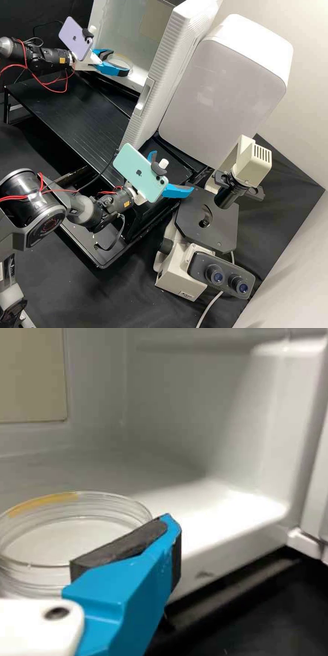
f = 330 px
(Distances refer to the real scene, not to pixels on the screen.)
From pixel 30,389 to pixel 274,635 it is 34.8 centimetres.
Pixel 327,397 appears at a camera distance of 24.5 centimetres.
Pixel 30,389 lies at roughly 38.1 centimetres from the camera.
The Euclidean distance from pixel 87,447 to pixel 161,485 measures 15.8 centimetres.
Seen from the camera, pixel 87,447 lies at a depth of 43.9 centimetres.
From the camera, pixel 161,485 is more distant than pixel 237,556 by 7.1 centimetres.
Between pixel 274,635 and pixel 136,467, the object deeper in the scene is pixel 136,467.
